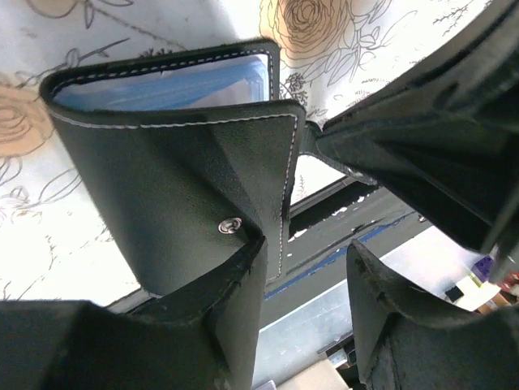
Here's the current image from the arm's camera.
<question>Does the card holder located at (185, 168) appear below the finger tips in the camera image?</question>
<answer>no</answer>
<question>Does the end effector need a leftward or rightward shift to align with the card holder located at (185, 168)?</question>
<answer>left</answer>
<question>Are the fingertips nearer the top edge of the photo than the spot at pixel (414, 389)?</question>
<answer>yes</answer>
